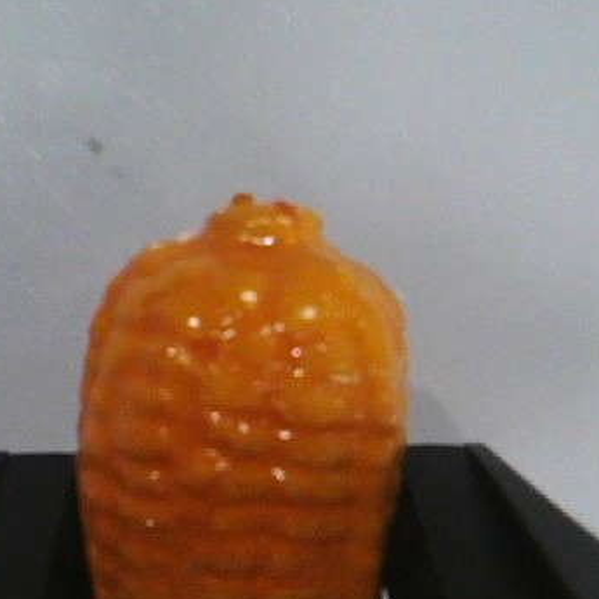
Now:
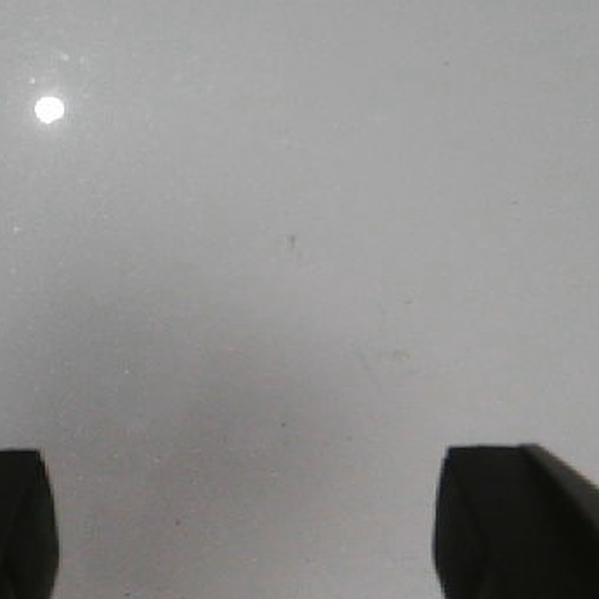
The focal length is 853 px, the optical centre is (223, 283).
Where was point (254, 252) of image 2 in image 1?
out of view
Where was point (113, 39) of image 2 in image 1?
[44, 337]
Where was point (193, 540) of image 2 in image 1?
out of view
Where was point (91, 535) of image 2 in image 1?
out of view
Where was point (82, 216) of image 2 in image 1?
out of view
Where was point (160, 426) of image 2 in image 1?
out of view
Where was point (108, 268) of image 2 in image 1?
out of view
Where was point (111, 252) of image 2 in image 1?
out of view
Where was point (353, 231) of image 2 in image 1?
out of view
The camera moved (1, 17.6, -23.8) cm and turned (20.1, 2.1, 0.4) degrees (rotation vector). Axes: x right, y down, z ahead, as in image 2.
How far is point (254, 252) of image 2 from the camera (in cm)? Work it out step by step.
In image 1: out of view, so can't triangulate
Depth by eye ≈ 35.1 cm
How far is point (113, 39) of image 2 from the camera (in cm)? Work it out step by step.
In image 1: (44, 337)
Lens distortion: small
With the camera's turn undone = (44, 337) rotated by (-20.1, -2.1, -0.4) degrees = (-6, 661)
Shift in y = 661 − 39 = 622 px
Pixels from centre = 661 − 283 = 378 px
Depth = (focal length × move down − pixels from centre × move ahead) ÷ shift = (853 × 17.6 − 378 × (-23.8)) ÷ 622 = (15012.8 − (-8996.4)) ÷ 622 = 24009.2 ÷ 622 = 38.6 cm
